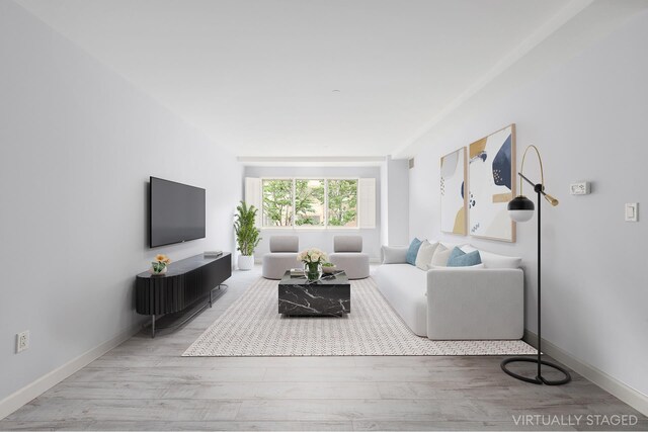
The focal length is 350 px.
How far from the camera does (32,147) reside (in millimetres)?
2346

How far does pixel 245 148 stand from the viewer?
6.85m

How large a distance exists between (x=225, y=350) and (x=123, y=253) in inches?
53.5

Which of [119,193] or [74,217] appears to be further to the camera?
[119,193]

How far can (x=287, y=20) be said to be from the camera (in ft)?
8.04

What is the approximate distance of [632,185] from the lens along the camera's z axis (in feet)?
7.29

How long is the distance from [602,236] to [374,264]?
6186 millimetres

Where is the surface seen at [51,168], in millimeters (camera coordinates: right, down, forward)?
(-1930, -337, 2502)

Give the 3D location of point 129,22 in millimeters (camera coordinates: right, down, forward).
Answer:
(-1354, -1343, 2457)

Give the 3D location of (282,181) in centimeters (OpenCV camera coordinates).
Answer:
(-104, -88, 900)

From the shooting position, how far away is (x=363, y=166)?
29.1 ft

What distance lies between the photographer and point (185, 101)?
13.5 ft

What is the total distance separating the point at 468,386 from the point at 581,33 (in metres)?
2.54

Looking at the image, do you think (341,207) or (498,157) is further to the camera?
(341,207)

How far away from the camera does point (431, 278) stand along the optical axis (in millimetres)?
3248

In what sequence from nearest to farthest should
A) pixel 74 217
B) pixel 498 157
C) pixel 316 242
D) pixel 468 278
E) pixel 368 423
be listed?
1. pixel 368 423
2. pixel 74 217
3. pixel 468 278
4. pixel 498 157
5. pixel 316 242

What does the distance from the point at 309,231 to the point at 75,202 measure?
250 inches

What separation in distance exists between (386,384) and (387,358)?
0.48 metres

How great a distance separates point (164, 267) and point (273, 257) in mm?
3044

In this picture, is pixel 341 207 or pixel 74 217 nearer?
pixel 74 217

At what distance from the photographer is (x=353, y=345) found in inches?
128

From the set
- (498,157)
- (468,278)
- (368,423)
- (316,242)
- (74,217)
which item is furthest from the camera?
(316,242)

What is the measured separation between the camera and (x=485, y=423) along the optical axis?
6.68ft
